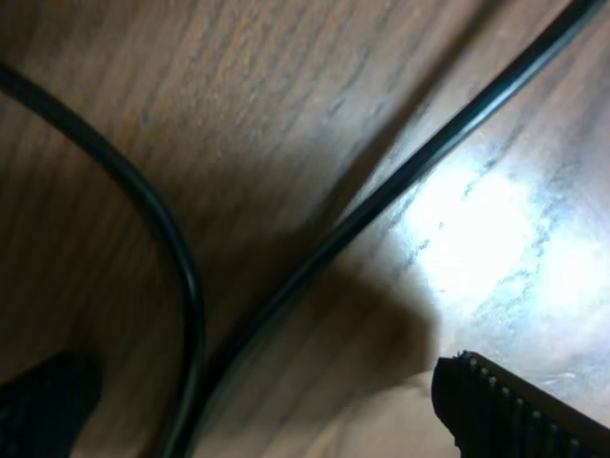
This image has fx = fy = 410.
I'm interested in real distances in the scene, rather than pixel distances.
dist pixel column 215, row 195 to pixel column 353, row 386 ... 60 millimetres
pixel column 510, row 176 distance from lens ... 96 millimetres
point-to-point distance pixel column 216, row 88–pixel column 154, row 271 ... 41 millimetres
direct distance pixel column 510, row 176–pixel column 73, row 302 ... 102 millimetres
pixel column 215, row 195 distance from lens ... 86 millimetres
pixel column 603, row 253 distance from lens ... 107 millimetres
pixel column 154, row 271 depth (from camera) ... 88 millimetres
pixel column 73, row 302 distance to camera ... 87 millimetres
